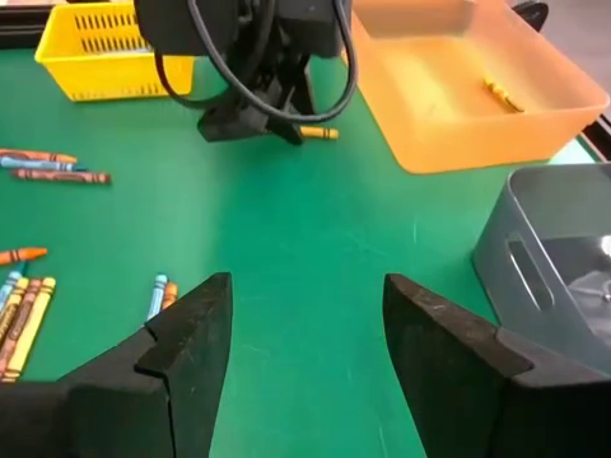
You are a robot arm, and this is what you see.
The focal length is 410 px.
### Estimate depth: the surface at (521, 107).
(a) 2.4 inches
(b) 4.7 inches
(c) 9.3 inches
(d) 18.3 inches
(d)

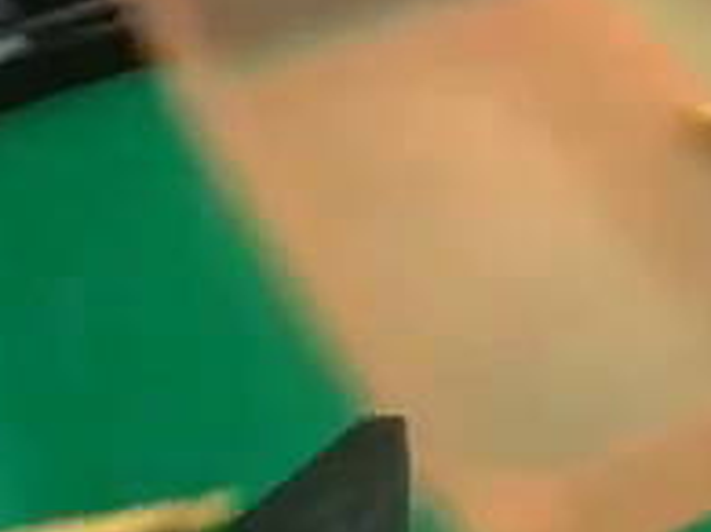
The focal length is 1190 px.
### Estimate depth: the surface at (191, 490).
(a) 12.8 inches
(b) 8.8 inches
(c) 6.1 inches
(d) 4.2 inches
(a)

